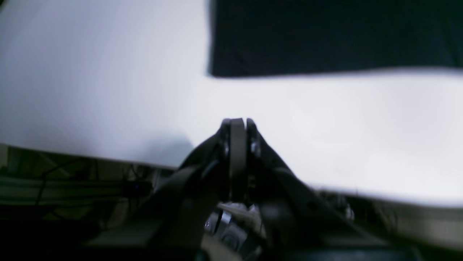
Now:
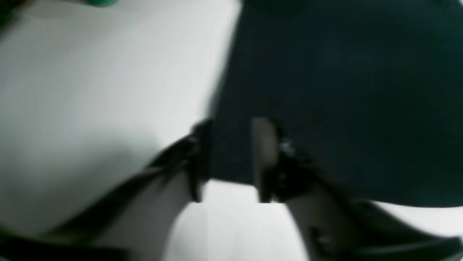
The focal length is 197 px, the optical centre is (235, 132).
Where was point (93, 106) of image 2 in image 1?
[101, 42]
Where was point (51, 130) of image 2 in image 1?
[69, 73]
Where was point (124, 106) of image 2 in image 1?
[129, 36]
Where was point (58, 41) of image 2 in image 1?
out of view
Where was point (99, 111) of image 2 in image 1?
[107, 46]
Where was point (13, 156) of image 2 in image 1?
[43, 101]
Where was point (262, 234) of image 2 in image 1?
[284, 131]
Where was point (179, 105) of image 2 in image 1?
[183, 23]
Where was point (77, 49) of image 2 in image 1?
out of view
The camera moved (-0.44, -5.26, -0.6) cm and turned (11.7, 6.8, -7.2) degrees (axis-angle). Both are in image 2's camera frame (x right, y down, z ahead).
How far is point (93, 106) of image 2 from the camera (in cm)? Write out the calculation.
Match in image 1: (101, 42)
Lens distortion: small
With the camera's turn undone = (101, 42) rotated by (-11.7, -6.8, 7.2) degrees = (87, 64)
Shift in y = 64 - 106 = -42 px
Pixels from centre = 64 - 132 = -68 px
Depth = (focal length * move down - pixels from centre * move ahead) / shift = (197 * (-5.26) - (-68) * (-0.6)) / (-42) = (-1036.22 - 40.8) / (-42) = -1077.02 / (-42) = 25.6 cm
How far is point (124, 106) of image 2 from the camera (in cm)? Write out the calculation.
Match in image 1: (129, 36)
Lens distortion: small
With the camera's turn undone = (129, 36) rotated by (-11.7, -6.8, 7.2) degrees = (118, 64)
Shift in y = 64 - 106 = -42 px
Pixels from centre = 64 - 132 = -68 px
Depth = (focal length * move down - pixels from centre * move ahead) / shift = (197 * (-5.26) - (-68) * (-0.6)) / (-42) = (-1036.22 - 40.8) / (-42) = -1077.02 / (-42) = 25.6 cm
